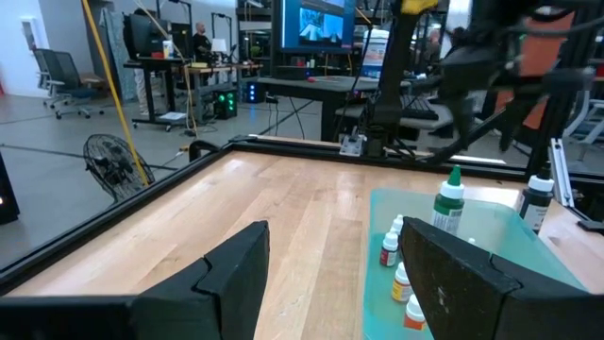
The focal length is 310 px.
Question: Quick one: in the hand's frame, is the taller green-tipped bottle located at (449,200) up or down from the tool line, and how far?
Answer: 10.4 centimeters down.

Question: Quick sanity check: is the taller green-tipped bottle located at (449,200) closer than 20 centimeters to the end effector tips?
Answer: No.

